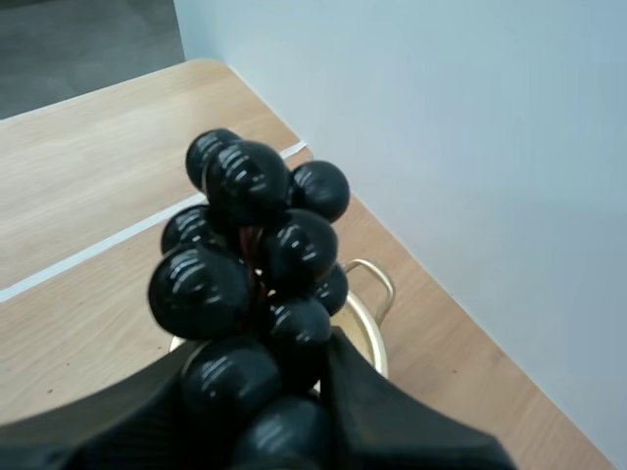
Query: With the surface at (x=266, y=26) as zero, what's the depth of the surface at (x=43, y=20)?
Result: 98.0 cm
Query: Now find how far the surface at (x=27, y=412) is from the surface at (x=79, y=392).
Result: 3.7 cm
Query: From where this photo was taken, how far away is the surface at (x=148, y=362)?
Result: 33.5 cm
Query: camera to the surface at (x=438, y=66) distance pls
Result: 29.1 cm
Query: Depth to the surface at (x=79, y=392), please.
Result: 31.7 cm
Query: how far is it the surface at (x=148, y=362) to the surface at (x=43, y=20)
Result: 168.6 cm
